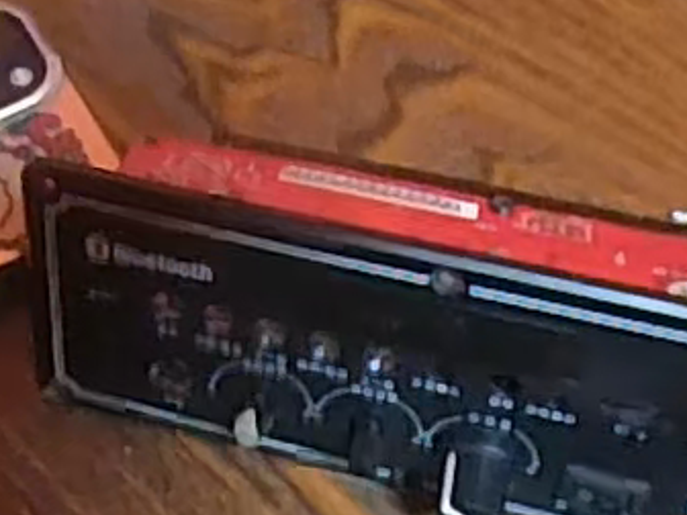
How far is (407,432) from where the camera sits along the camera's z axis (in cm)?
24.9

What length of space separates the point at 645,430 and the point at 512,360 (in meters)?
0.025

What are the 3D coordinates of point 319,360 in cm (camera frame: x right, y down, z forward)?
(-0.5, 1.9, 24.0)

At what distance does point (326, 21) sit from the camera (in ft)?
1.048

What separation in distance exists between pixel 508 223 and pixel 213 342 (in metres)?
0.060

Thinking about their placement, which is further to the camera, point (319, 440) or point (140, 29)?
point (140, 29)

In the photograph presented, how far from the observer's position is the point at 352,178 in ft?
0.852

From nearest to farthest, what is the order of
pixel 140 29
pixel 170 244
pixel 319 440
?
pixel 170 244, pixel 319 440, pixel 140 29

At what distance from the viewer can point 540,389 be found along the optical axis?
23.5cm

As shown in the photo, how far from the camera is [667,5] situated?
1.082 ft

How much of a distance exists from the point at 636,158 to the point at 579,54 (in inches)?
1.24

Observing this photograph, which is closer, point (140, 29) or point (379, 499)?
point (379, 499)

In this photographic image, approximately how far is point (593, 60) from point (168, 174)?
12.1cm

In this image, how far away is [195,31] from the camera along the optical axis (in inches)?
12.39

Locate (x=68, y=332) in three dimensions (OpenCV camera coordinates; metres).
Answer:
(-0.053, 0.015, 0.248)

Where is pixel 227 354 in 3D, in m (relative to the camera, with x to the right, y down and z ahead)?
(-0.022, 0.018, 0.244)

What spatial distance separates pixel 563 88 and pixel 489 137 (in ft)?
0.080

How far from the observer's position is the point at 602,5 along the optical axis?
32.9cm

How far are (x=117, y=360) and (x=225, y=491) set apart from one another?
1.38 inches

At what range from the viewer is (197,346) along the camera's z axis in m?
0.244

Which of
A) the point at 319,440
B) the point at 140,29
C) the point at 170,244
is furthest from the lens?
the point at 140,29

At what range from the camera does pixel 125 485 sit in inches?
10.27

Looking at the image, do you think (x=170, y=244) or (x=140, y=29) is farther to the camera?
(x=140, y=29)
